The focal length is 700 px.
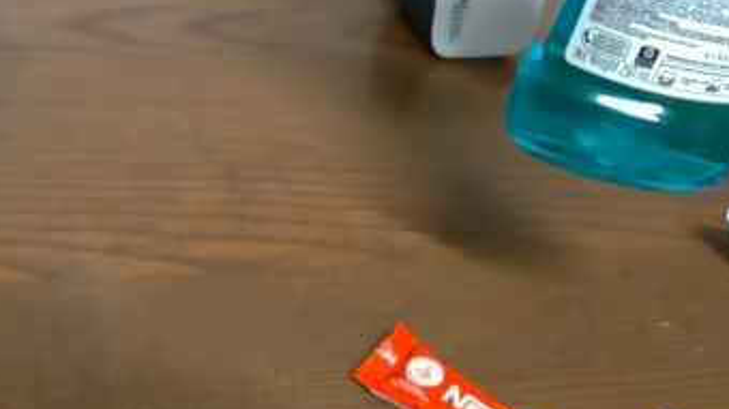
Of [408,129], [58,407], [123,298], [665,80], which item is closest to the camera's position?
[665,80]

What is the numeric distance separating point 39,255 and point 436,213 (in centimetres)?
20.3

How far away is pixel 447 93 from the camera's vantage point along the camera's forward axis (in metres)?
0.484

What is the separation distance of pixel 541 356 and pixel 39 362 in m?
0.213

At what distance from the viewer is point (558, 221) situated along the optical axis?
0.395m

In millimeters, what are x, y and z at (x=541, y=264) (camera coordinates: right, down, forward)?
(89, 31, 364)

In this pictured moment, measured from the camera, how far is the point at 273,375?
283 millimetres

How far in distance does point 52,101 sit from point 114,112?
0.039 meters

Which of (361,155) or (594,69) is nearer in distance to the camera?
(594,69)

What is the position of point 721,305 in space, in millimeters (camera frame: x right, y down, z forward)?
(177, 50, 364)

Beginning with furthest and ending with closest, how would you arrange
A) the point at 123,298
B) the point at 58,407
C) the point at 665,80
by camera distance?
the point at 123,298
the point at 58,407
the point at 665,80

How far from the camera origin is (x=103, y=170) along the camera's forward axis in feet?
1.188

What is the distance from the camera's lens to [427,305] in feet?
1.079

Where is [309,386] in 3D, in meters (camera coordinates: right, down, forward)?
(-0.023, 0.074, 0.282)

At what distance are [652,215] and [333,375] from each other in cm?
22.5

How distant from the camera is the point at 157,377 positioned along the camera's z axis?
0.272 m

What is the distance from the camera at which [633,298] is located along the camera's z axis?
14.02 inches

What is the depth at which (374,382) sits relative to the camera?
0.284 metres

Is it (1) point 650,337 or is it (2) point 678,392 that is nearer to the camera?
(2) point 678,392

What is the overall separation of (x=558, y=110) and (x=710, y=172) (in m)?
0.052

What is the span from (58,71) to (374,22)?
244 millimetres

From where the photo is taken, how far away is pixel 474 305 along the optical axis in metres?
0.334
